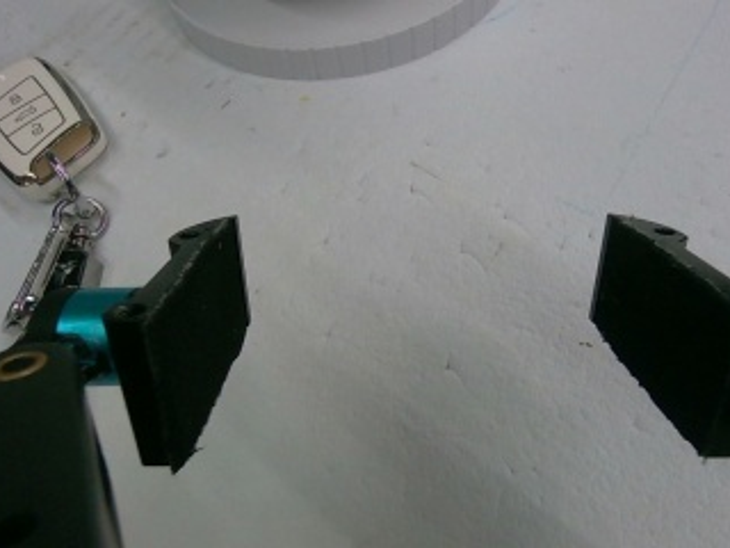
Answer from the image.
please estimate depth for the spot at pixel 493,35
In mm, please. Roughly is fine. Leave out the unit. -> 202
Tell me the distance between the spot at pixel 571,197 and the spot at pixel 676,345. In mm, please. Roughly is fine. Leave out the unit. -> 91
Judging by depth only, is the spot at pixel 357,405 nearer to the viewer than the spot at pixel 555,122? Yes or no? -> Yes
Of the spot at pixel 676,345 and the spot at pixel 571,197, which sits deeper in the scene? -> spot at pixel 571,197
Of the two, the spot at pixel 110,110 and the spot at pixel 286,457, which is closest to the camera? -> spot at pixel 286,457
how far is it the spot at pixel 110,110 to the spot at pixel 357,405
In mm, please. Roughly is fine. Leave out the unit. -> 164
